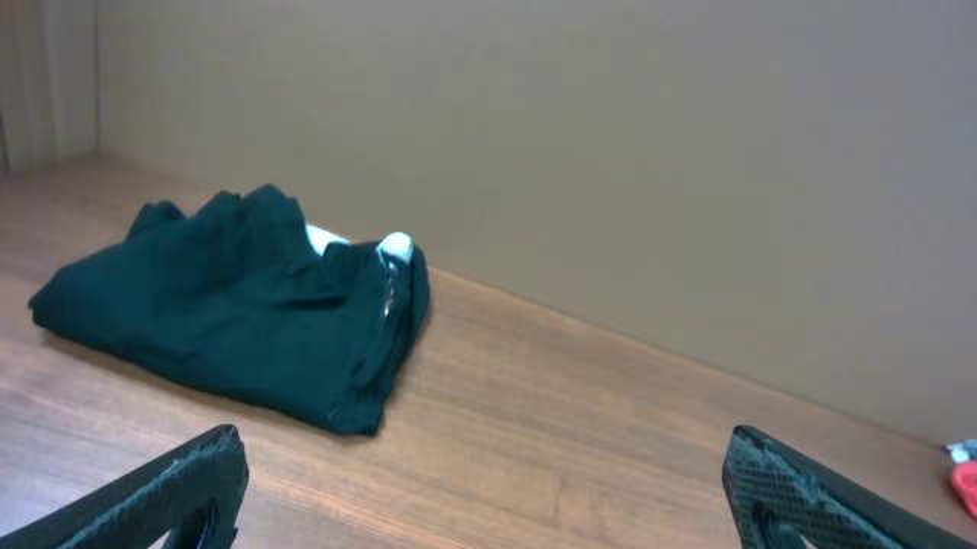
Range to the plain black soft-fabric garment located at (277, 327)? I need it in cm.

39.4

Measure the width of the plain black soft-fabric garment located at (277, 327) from the image. I need it in cm.

24.2

